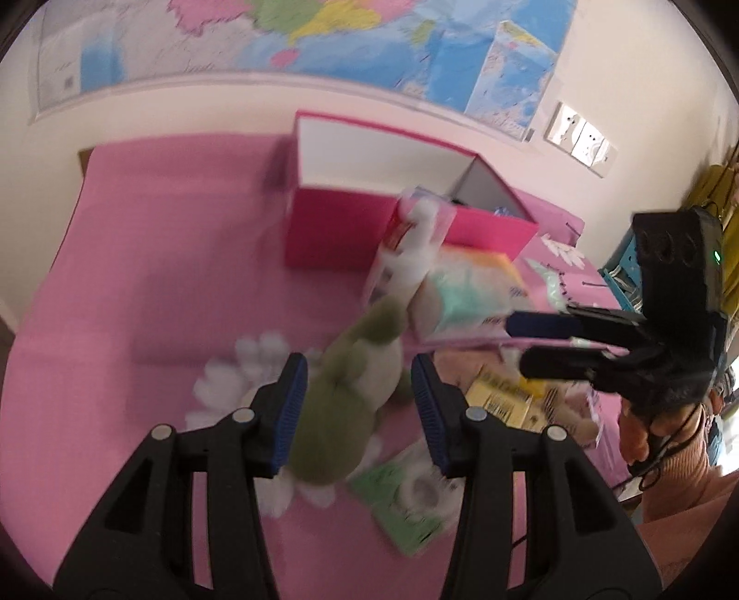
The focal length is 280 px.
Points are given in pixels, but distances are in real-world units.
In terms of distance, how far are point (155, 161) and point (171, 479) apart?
1.380 ft

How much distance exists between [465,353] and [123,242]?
1.230 feet

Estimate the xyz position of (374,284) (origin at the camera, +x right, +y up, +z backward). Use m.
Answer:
(0.014, 0.005, -0.238)

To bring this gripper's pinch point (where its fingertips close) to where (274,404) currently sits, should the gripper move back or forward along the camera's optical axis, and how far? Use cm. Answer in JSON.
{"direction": "back", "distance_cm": 5.3}

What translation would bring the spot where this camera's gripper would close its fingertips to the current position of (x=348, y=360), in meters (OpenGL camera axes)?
(-0.005, -0.004, -0.024)

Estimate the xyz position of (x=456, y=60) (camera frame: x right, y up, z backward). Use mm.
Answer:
(139, 328, -289)

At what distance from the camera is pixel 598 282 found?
439 mm

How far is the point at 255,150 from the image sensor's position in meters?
0.34

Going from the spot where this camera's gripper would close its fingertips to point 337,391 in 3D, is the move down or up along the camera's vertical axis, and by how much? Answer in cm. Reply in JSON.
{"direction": "down", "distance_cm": 2.0}

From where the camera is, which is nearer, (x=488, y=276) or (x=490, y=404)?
(x=490, y=404)

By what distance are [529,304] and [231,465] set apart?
0.908ft

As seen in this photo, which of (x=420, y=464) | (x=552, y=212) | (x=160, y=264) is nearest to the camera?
(x=420, y=464)

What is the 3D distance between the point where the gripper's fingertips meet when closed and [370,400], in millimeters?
40

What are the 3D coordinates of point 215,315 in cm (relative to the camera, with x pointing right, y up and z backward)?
(-11.8, -2.1, -21.5)

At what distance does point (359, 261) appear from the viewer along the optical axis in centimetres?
28.0

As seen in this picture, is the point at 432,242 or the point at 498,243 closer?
the point at 432,242

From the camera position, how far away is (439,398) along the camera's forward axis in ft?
0.28

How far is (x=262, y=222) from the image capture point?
307mm

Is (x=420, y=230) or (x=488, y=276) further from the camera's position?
(x=488, y=276)

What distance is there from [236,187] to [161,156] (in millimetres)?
132

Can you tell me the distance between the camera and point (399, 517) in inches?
5.51

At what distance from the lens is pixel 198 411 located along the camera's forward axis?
16.1cm

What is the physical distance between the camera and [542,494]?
4.5cm

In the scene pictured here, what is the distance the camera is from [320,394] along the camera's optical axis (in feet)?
0.48

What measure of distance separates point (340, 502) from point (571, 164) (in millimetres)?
671

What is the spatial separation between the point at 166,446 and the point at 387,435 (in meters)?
0.17

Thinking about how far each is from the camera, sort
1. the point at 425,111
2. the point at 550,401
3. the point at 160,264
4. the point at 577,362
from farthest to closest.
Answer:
the point at 425,111
the point at 160,264
the point at 550,401
the point at 577,362
